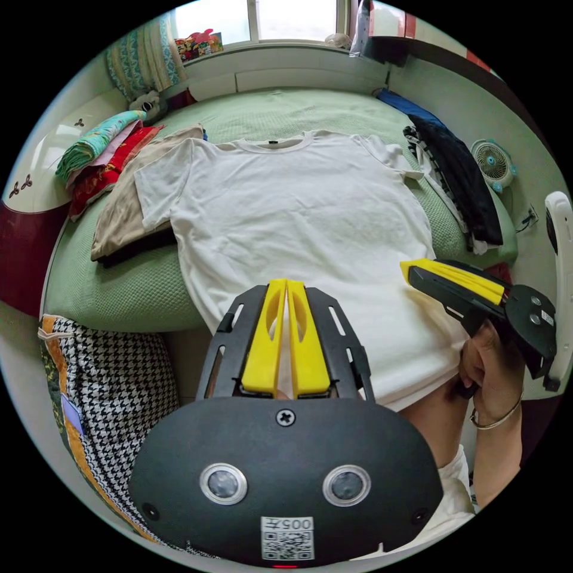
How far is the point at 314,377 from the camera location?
65 mm

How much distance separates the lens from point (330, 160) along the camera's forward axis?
1.009ft

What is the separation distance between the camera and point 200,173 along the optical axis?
0.858 feet

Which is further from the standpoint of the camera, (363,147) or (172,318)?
(363,147)

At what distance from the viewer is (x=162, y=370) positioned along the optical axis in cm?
48.3

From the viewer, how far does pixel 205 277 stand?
0.801ft

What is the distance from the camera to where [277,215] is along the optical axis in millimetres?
263

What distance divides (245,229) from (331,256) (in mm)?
145

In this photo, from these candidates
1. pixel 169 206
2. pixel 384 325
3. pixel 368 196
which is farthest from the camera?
pixel 368 196

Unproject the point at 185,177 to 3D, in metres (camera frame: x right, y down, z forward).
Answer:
(-0.206, -0.221, 0.246)

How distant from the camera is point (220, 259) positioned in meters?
0.249

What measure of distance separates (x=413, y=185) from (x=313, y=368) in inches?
17.65

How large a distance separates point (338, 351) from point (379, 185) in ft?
1.172

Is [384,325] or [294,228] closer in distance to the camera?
[384,325]

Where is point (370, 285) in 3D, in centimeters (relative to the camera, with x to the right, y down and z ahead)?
(12.0, -0.8, 23.3)

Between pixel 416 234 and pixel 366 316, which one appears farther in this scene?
pixel 416 234

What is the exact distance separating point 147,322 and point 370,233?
445 mm

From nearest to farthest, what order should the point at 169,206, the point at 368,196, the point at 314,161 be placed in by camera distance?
the point at 169,206 → the point at 368,196 → the point at 314,161

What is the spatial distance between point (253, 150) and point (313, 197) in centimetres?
22.2

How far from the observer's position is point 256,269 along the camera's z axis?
0.249 m

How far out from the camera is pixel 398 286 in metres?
0.223

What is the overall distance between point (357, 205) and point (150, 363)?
2.500 ft

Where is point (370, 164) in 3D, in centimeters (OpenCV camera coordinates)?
(19.1, -29.5, 30.0)
